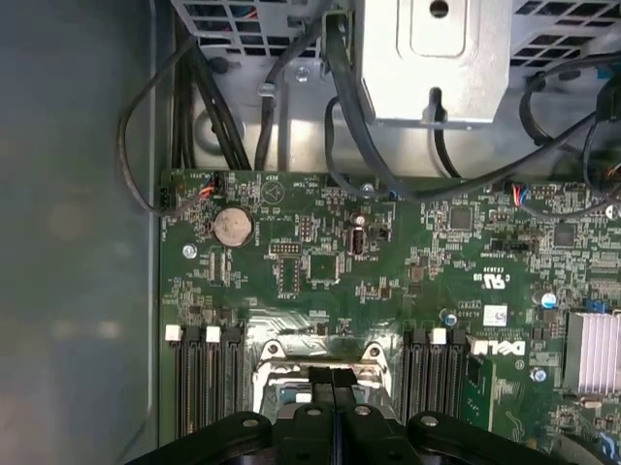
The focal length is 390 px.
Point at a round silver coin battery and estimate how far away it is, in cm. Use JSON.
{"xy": [234, 226], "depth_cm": 20.3}
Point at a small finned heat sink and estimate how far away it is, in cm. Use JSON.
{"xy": [594, 352], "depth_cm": 20.4}
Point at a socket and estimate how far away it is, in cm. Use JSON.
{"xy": [299, 369], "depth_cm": 20.7}
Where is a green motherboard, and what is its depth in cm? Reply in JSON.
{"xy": [388, 252], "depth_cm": 21.1}
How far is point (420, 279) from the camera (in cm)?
21.0
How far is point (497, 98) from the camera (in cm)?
12.6
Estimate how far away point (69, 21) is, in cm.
12.5
